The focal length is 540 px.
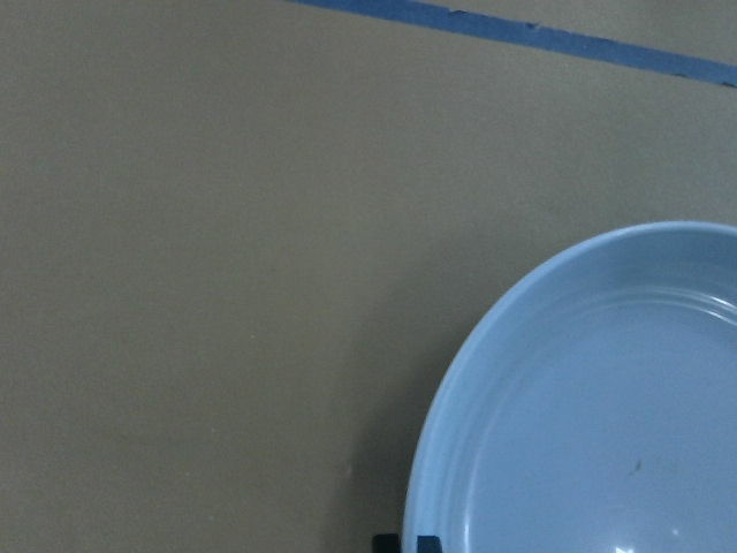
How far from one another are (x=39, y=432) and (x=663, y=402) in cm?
20.1

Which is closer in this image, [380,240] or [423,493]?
[423,493]

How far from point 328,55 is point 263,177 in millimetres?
50

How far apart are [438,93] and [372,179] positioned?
41 millimetres

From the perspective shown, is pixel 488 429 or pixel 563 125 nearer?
pixel 488 429

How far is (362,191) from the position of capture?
0.597 feet

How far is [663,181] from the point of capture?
208 mm

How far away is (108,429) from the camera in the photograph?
156 millimetres

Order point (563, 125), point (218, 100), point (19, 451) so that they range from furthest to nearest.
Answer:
point (563, 125) > point (218, 100) > point (19, 451)

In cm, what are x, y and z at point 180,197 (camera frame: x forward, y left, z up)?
(16.9, 6.0, 2.6)

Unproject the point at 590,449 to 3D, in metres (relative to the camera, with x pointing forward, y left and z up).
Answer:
(0.180, -0.074, -0.057)

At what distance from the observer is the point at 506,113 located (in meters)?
0.198

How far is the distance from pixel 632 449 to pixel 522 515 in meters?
0.047

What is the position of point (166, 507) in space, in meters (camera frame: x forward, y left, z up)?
(0.156, 0.059, -0.067)

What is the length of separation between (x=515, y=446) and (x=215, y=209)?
12.3 cm

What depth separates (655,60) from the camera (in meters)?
0.216

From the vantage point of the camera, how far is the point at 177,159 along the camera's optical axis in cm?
17.1

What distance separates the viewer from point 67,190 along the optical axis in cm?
16.3

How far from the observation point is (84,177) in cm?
16.5

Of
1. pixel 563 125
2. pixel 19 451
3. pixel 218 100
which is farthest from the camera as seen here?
pixel 563 125

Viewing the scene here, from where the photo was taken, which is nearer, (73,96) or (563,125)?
(73,96)

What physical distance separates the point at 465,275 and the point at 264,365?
7.4cm

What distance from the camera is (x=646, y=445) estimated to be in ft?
0.607
